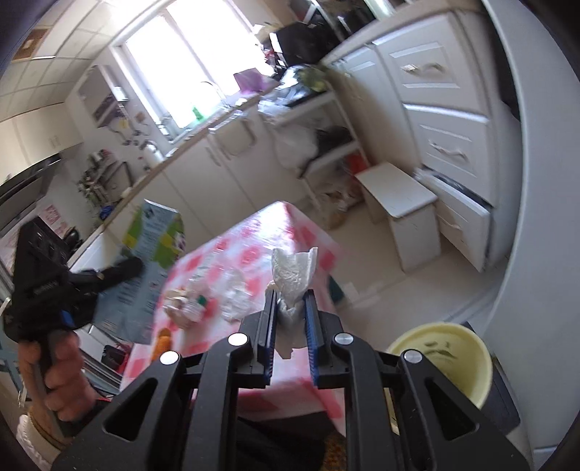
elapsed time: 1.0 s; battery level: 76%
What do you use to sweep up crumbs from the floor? a broom and dustpan
Between the pale yellow bin at (450, 359) and the surface at (309, 301), which is further from where the shot was taken? pale yellow bin at (450, 359)
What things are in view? grippers, crumpled white material, checked tablecloth, pale yellow bin, cabinets, drawers, window, shelves, a hand
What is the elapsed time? 1.0 s
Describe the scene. A black two-fingered gripper holds a crumpled white piece of material in a tilted view of a kitchen-like room. Behind it are a table with a pink and white checked cloth, pale cabinets and a bright window. Another dark gripper is at the left edge, near a clear bag-like item.
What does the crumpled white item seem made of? It looks like thin tissue paper or thin plastic.
